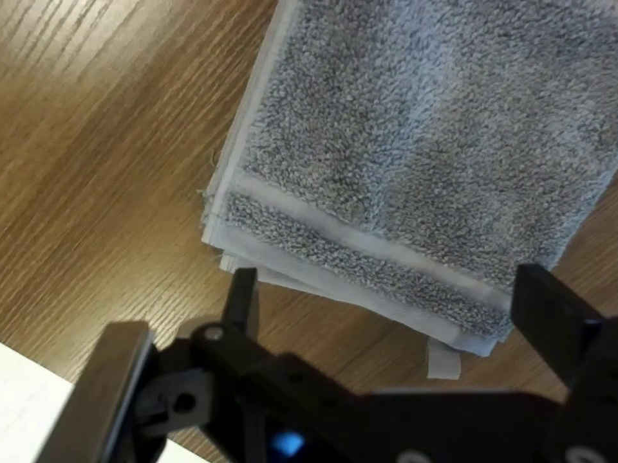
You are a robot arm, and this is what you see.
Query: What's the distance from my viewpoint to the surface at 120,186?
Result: About 23.9 centimetres from the camera.
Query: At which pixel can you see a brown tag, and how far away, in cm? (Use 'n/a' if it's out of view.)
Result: n/a
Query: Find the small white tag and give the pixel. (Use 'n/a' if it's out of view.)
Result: 443,360
